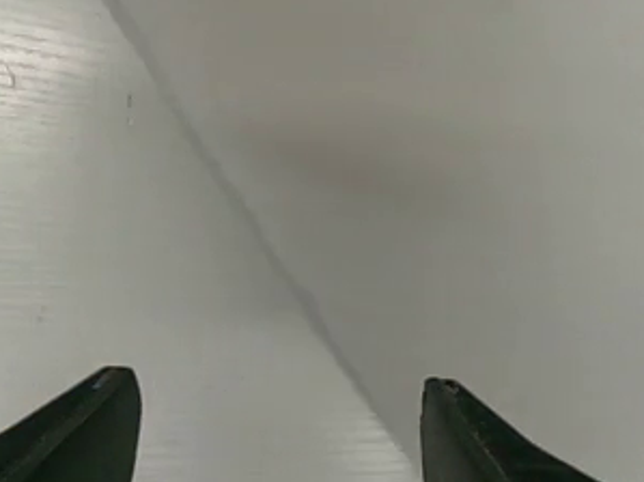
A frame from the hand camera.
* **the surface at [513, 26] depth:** 37.0 cm
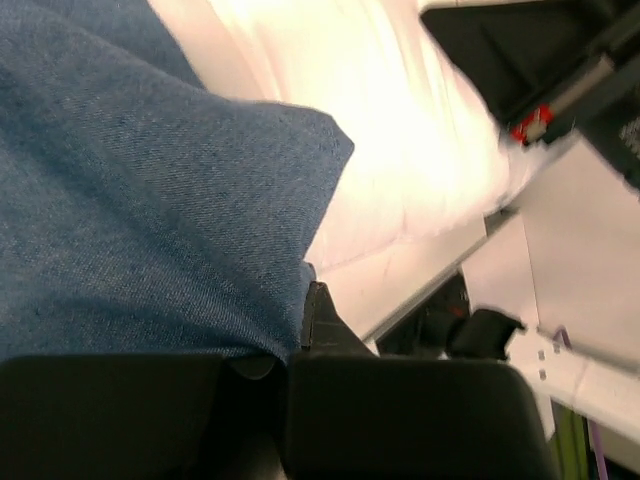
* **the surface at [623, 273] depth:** 62.1 cm
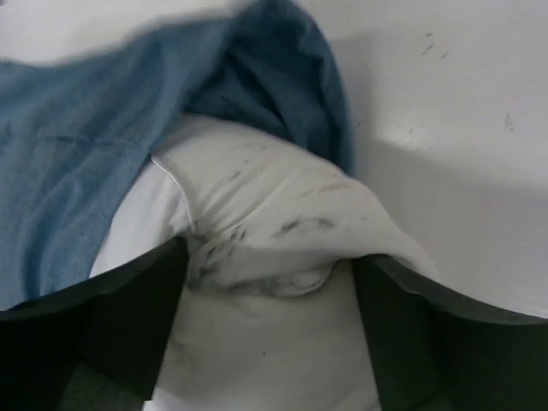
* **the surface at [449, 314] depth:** 6.8 cm
